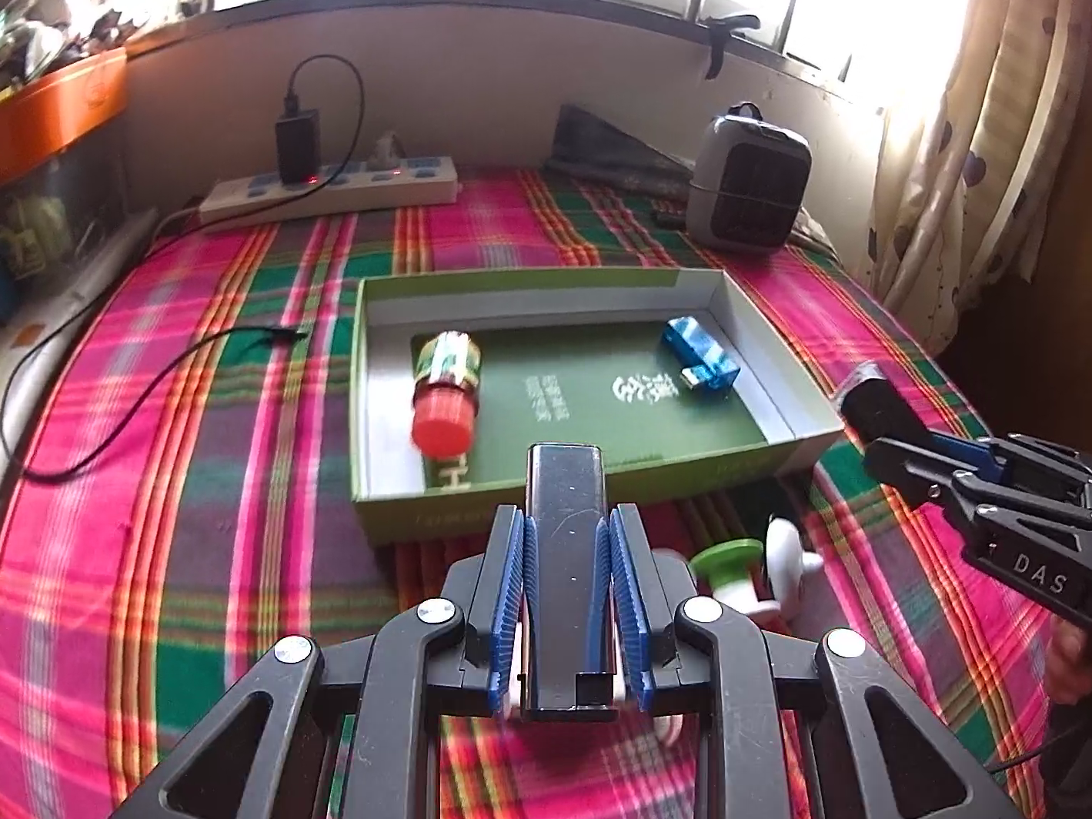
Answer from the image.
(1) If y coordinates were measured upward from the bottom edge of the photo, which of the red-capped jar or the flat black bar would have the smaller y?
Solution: the flat black bar
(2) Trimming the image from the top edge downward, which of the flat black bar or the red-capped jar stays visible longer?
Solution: the flat black bar
